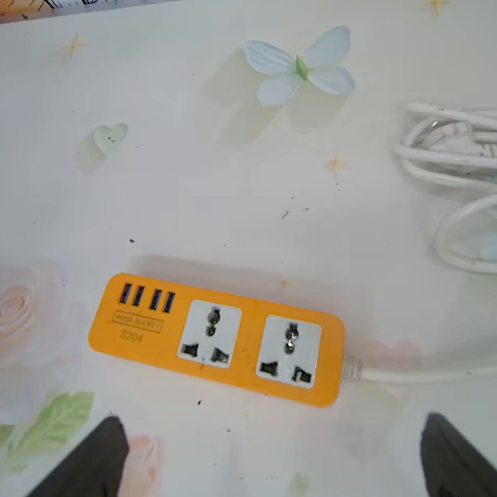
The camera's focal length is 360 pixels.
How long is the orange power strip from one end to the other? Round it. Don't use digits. Sixteen centimetres
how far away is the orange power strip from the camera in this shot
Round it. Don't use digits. Twenty-two centimetres
